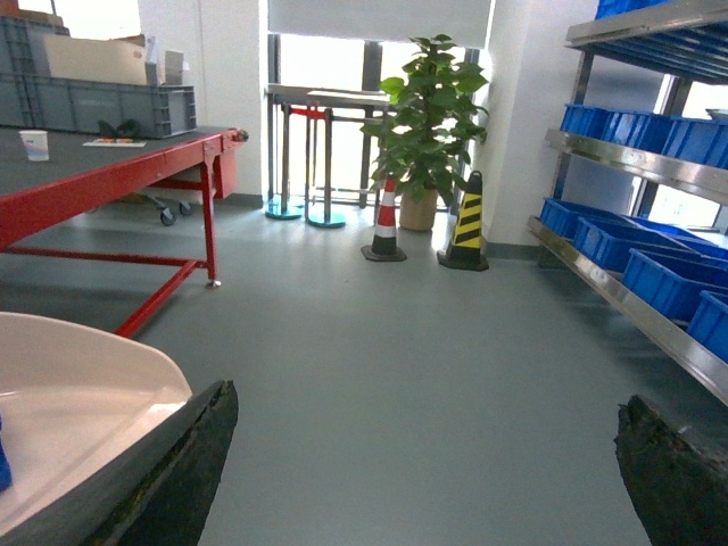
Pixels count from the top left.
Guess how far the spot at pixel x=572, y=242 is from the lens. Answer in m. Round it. 2.5m.
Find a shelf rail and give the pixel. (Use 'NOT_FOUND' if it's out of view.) x=637, y=300
